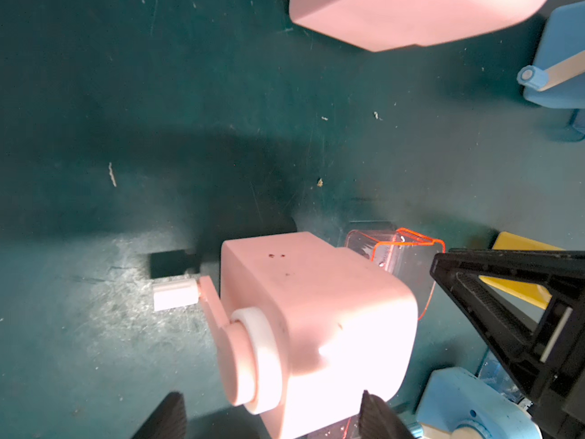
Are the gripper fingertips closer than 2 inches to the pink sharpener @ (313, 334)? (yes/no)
yes
